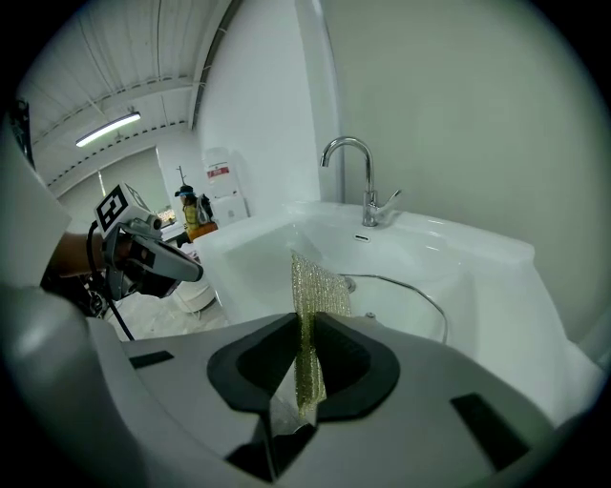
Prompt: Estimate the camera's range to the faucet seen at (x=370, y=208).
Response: ~39.9 cm

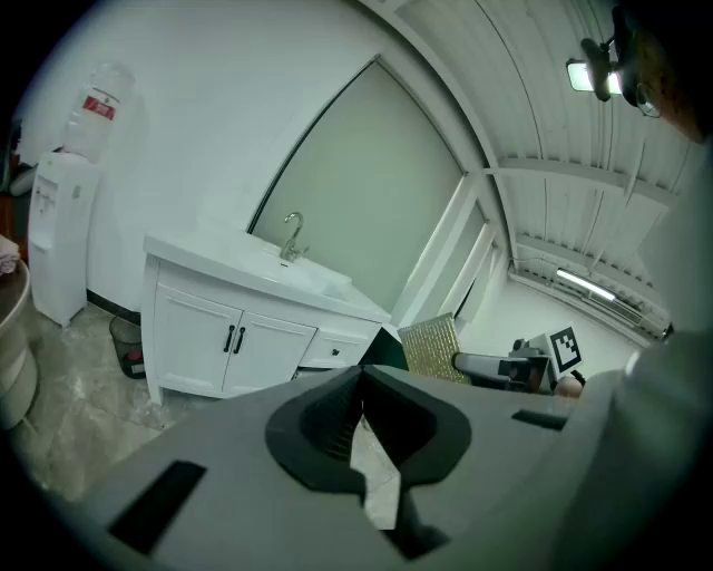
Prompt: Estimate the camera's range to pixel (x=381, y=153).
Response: ~116.2 cm

